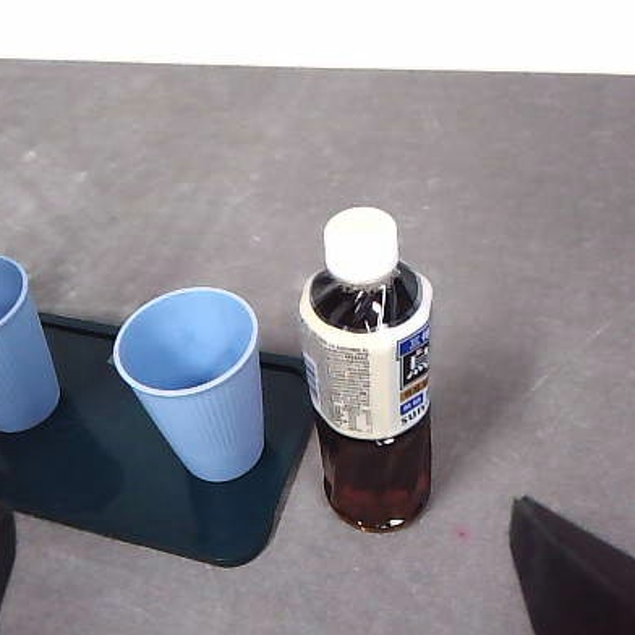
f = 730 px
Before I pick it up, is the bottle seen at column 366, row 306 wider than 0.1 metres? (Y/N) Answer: N.
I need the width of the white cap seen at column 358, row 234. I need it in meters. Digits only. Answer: 0.03
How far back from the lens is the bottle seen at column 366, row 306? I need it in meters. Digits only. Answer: 0.31
